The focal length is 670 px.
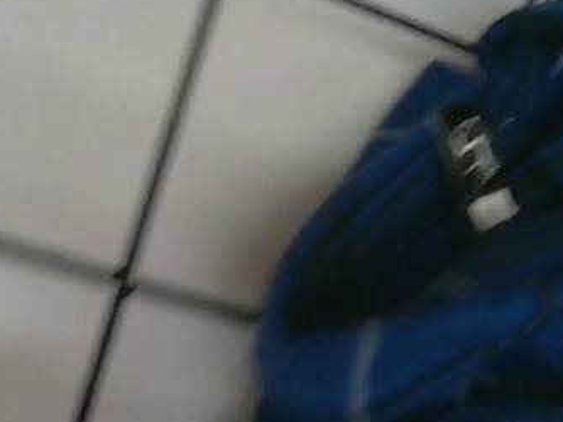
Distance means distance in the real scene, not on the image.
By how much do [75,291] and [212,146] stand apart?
0.054 meters

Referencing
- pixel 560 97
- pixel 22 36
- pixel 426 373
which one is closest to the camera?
pixel 426 373

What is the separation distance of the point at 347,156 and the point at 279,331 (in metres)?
0.062

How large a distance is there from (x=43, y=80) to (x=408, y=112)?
104 millimetres

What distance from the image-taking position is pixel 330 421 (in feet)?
0.508

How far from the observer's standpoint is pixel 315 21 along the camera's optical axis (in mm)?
200

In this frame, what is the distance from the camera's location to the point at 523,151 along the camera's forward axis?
0.192 metres

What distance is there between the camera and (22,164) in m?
0.172

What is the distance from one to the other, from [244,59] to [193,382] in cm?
9.2

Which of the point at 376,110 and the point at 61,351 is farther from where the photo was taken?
the point at 376,110

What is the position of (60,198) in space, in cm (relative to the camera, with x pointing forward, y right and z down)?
(17.4, -5.8, -0.3)

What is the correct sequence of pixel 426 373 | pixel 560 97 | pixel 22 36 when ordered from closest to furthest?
pixel 426 373 → pixel 22 36 → pixel 560 97

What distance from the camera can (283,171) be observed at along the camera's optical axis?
192 millimetres

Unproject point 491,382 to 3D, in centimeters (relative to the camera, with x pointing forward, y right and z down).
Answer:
(17.7, 5.5, 4.5)

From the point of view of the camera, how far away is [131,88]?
18.3cm

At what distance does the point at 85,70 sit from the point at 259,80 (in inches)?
1.92

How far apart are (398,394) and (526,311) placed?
3.5 cm

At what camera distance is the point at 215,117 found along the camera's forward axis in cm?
18.8

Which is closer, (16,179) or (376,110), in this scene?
(16,179)

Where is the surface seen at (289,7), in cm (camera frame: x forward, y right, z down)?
(19.9, 0.2, -6.1)

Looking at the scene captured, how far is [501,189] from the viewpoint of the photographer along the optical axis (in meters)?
0.183

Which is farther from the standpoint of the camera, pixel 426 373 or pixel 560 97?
pixel 560 97

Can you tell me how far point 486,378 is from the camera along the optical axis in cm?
17.7
